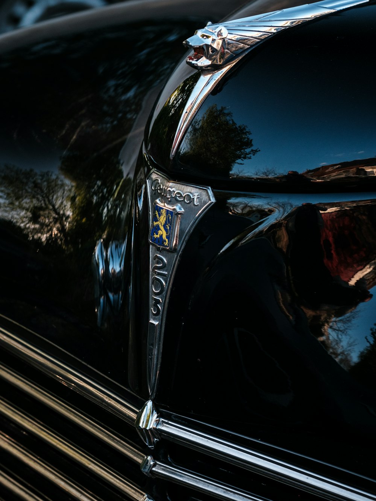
[INFO] viewer distance to the blue and yellow coat of arms at (165, 225) (centimetres): 103
[INFO] the chrome trim strip at (168, 253) range from camera (centimetres): 103
[INFO] spatial distance pixel (100, 283) to the blue and yellow coat of arms at (165, 225) (centimetres): 17
[INFO] far object pixel (334, 236) vs pixel (100, 283): pixel (100, 283)
